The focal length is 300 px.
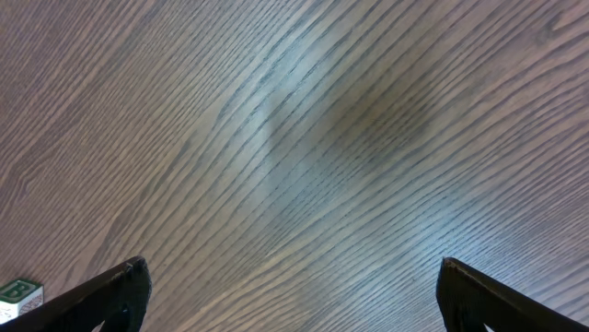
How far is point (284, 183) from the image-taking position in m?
0.25

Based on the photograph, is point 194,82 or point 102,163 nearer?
point 194,82

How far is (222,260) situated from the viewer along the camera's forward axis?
276 mm

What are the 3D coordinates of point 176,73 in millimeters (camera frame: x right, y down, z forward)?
(-92, -73, 237)

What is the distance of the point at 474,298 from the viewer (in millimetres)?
76

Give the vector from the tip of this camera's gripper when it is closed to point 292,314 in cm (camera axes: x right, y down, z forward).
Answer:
(0.0, 10.6, 18.6)

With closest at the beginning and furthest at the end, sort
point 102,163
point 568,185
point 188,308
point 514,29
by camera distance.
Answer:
point 514,29 < point 568,185 < point 102,163 < point 188,308

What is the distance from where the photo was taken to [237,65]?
0.23 m

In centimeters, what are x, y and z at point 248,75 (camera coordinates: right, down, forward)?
(-3.3, -6.9, 23.0)

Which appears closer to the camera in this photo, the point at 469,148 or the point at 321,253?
the point at 469,148

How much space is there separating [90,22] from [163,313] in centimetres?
27.4

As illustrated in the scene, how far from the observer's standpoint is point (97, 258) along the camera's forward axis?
295 mm

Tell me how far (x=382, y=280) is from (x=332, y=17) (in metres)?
0.22

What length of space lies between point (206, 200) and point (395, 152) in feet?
0.54

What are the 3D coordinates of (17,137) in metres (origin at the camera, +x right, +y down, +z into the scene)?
(-0.253, -0.025, 0.272)

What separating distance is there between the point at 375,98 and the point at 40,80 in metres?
0.28

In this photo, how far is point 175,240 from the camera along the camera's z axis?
277 mm

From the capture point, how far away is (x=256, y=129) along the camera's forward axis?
24.0 cm

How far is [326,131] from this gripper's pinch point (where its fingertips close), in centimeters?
15.3

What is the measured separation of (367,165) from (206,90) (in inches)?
5.54

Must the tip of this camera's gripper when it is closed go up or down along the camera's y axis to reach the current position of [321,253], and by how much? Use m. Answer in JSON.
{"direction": "down", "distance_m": 0.042}

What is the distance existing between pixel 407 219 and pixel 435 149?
60mm

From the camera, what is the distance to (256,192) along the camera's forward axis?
25.4 cm

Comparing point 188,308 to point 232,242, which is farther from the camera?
point 188,308

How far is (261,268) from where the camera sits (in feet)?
0.90

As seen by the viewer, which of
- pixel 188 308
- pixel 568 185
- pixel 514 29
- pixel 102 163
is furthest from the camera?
pixel 188 308

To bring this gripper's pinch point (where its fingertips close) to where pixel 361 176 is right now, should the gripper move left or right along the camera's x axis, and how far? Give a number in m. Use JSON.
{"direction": "right", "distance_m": 0.055}
